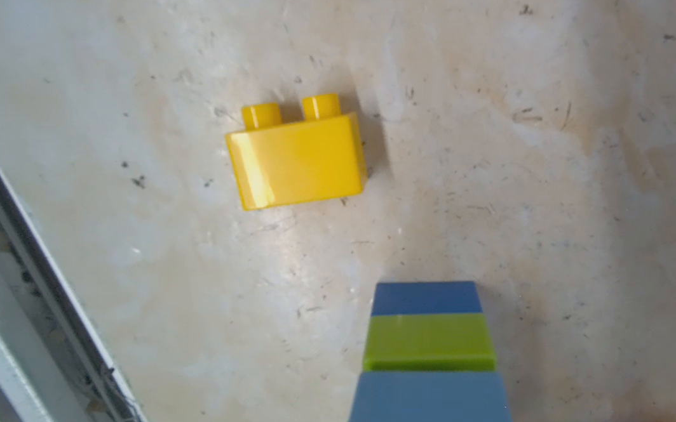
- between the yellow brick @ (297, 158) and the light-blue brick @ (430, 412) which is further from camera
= yellow brick
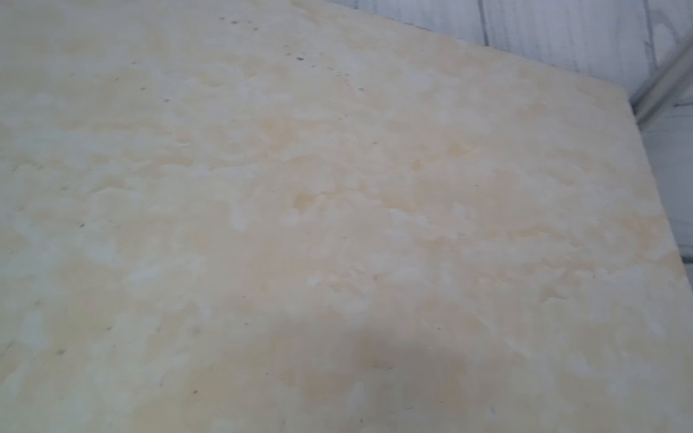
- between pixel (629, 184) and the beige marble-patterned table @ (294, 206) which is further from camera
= pixel (629, 184)
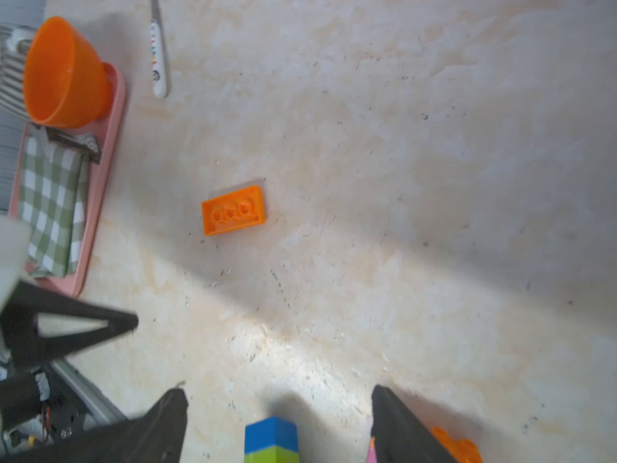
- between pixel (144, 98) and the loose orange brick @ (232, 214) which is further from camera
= pixel (144, 98)
